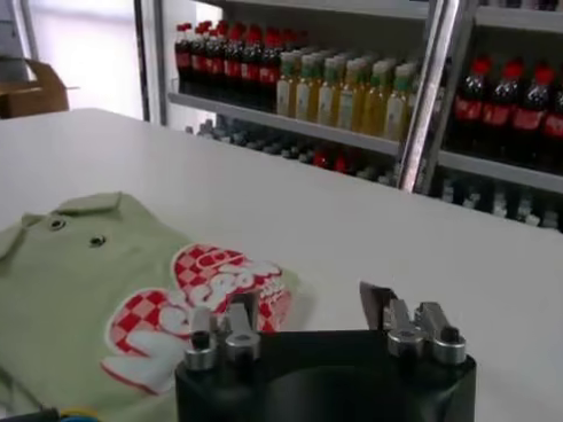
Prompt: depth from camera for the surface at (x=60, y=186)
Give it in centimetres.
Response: 52.9

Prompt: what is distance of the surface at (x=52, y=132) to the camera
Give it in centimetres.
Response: 71.8

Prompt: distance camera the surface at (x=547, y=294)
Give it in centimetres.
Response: 37.7

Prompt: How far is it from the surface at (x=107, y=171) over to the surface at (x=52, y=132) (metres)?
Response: 0.226

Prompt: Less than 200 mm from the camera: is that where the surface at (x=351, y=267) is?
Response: nope

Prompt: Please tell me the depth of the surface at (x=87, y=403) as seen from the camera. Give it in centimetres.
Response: 24.1

